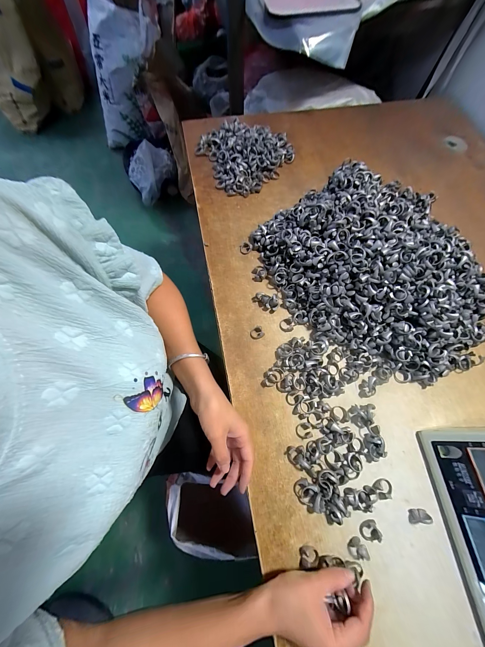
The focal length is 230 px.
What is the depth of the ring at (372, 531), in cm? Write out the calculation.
Edge pixels: (371, 519), (371, 542)
Real size ≈ 3.2 cm
Apparent size = 542 - 519 = 23 px
Distance from the camera = focal length * real size / apparent size = 230 * 3.2 / 23 = 32.0 cm
